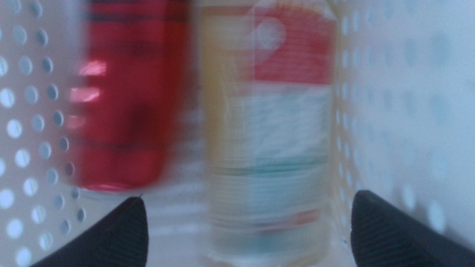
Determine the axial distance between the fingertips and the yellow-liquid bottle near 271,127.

Approx. 7.8 cm.

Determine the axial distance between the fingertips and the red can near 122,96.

Approx. 7.9 cm.

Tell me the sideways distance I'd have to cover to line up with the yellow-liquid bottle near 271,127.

Right by 1.5 cm.

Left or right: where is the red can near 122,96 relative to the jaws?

Left.

